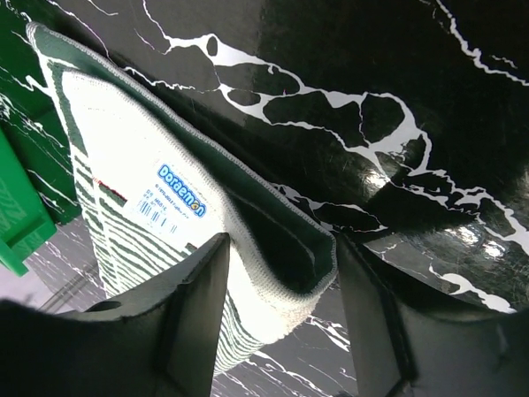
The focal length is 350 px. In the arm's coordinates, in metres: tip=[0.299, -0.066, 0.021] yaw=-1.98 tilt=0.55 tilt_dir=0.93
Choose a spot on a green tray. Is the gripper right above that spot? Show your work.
Green tray: pixel (26, 224)
Where the gripper would land: (282, 241)
Gap right in the image ≈ -0.299 m
Gap up in the image ≈ -0.140 m (as if seen from straight overhead; perspective puts the point's pixel above the landing spot)
Image right, in the arm's axes = (cos(yaw), sin(yaw)) = (cos(-1.98), sin(-1.98)) = (-0.398, -0.917)
Image up, in the arm's axes = (-sin(yaw), cos(yaw)) = (0.917, -0.398)
Move = gap right × image right + gap up × image up = -0.299 × (-0.398, -0.917) + (-0.140) × (0.917, -0.398) = (-0.009, 0.330) m
Target = tip + move = (0.299, -0.066) + (-0.009, 0.330) = (0.290, 0.264) m
Length of the move = √((-0.009)² + 0.330²) = 0.330 m
Lined up (within 0.02 m)? 0.330 ≥ 0.02, so no
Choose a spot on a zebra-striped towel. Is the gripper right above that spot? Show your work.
Zebra-striped towel: pixel (160, 187)
Where the gripper would land: (282, 241)
Gap right in the image ≈ -0.065 m
Gap up in the image ≈ 0.006 m
Image right, in the arm's axes = (cos(yaw), sin(yaw)) = (cos(-1.98), sin(-1.98)) = (-0.398, -0.917)
Image up, in the arm's axes = (-sin(yaw), cos(yaw)) = (0.917, -0.398)
Move = gap right × image right + gap up × image up = -0.065 × (-0.398, -0.917) + 0.006 × (0.917, -0.398) = (0.031, 0.057) m
Target = tip + move = (0.299, -0.066) + (0.031, 0.057) = (0.330, -0.009) m
Length of the move = √(0.031² + 0.057²) = 0.065 m
Lined up (within 0.02 m)? 0.065 ≥ 0.02, so no
